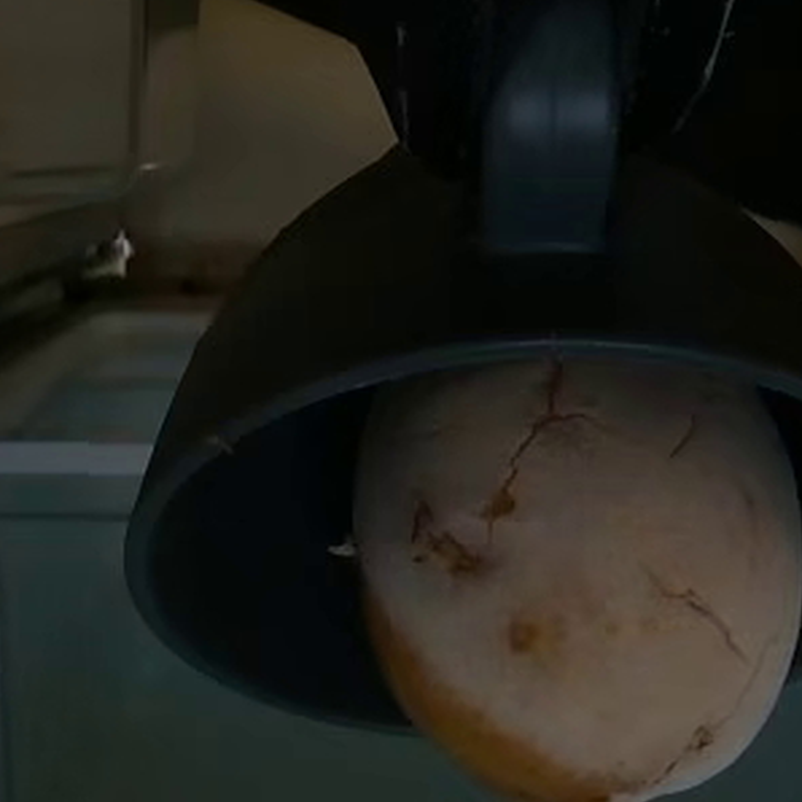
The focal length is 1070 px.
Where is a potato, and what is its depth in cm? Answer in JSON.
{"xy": [577, 582], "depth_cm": 9.5}
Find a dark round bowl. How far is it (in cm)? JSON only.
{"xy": [273, 380], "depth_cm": 9.2}
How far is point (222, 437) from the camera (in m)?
0.093
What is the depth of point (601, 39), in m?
0.080
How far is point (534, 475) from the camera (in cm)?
9.8
